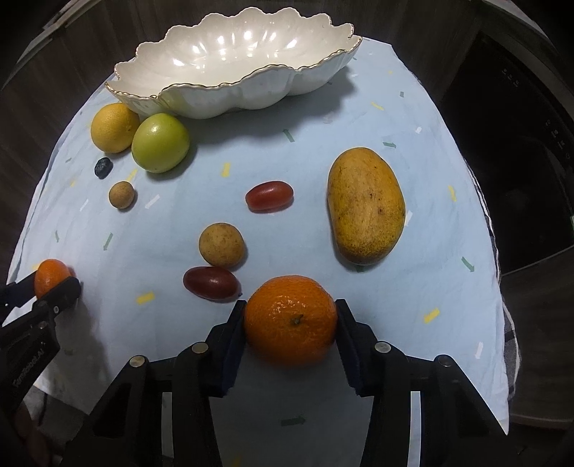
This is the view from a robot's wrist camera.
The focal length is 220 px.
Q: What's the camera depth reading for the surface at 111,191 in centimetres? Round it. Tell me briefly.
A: The camera is separated from the surface at 111,191 by 13 cm.
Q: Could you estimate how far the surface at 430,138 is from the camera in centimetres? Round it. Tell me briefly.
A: The surface at 430,138 appears at a camera distance of 17 cm.
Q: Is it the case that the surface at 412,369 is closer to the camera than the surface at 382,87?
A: Yes
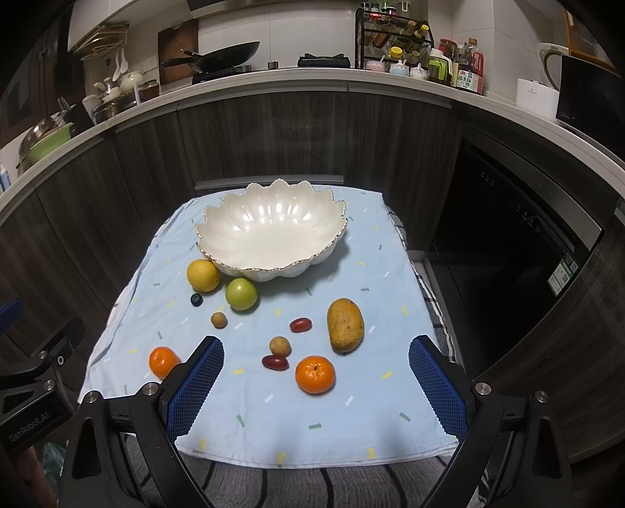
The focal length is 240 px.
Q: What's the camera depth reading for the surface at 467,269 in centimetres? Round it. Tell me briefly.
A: The camera is separated from the surface at 467,269 by 70 cm.
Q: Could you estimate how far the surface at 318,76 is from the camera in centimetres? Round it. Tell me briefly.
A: The surface at 318,76 appears at a camera distance of 53 cm.
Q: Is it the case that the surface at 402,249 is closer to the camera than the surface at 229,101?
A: Yes
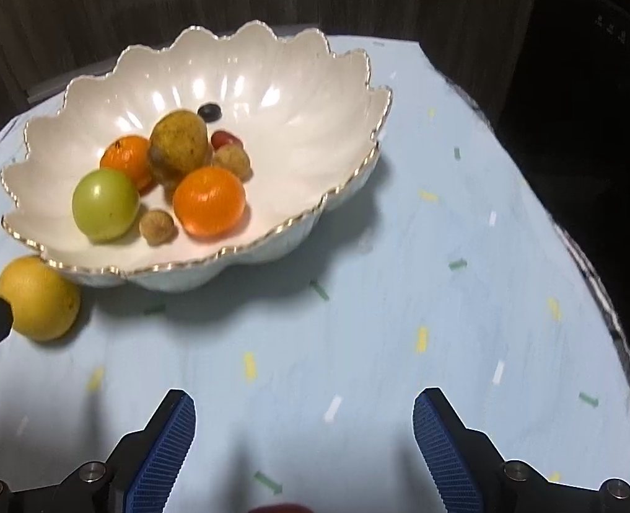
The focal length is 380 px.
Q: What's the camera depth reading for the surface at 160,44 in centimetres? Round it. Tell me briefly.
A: The camera is separated from the surface at 160,44 by 57 cm.
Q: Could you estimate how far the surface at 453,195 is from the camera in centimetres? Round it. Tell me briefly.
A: The surface at 453,195 appears at a camera distance of 27 cm.
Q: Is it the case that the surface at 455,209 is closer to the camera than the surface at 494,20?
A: Yes
